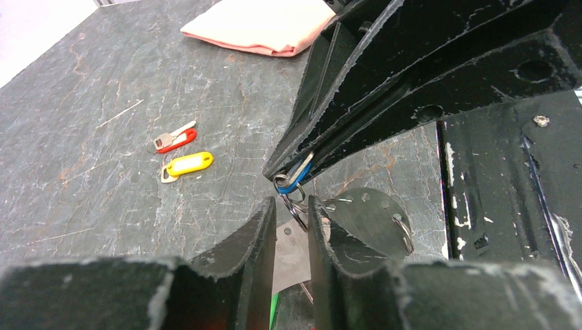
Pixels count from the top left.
1. how far away is the spot at pixel <533, 29> from the spot at pixel <3, 181>
Measure in mm. Digits only.
502
2. What's the front-to-back distance from the spot at pixel <160, 95> to the spot at pixel <109, 48>, relative to the camera (mm)? Digits only.
130
3. How far back from the lens is the spot at pixel <165, 249> (mm)? Digits only.
255
